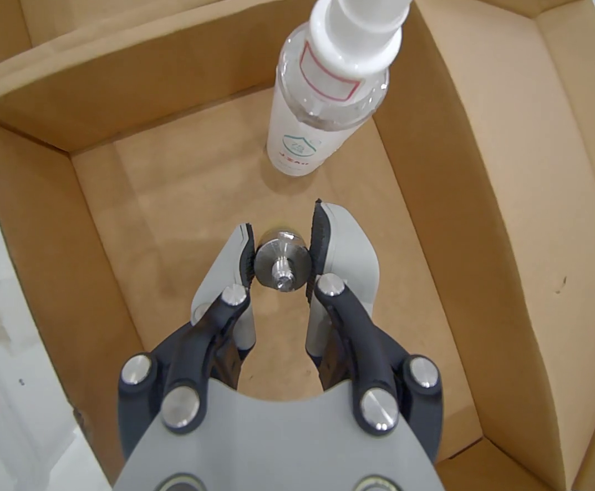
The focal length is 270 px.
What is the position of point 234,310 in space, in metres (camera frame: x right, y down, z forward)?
(-0.020, 0.021, 0.085)

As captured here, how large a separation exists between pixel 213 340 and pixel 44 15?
0.821ft

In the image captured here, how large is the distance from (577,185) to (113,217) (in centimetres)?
34.6

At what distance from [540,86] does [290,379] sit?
0.29 metres

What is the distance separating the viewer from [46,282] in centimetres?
11.4

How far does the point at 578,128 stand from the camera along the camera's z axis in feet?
0.71

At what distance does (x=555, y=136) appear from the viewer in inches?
7.17

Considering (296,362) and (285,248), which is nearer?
(285,248)

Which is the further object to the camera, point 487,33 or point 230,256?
point 487,33

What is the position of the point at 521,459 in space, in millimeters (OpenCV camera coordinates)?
(157, 151, 179)

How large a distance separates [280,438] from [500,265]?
144 millimetres

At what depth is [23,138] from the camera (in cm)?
12.3

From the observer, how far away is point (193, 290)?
0.579 feet

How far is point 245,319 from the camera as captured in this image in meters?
0.09

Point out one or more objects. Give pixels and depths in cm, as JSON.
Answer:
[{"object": "white-capped bottle", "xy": [329, 93], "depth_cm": 7.8}]

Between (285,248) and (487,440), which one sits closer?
(285,248)

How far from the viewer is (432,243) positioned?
0.18 meters

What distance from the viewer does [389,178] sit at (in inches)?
7.48
